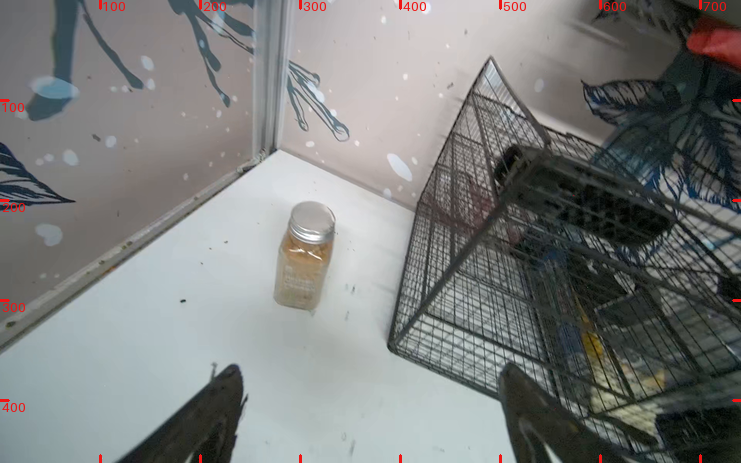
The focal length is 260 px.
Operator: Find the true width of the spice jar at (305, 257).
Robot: That'd be about 5.0 centimeters.
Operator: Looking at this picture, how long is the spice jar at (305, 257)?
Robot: Roughly 11.9 centimeters at its longest.
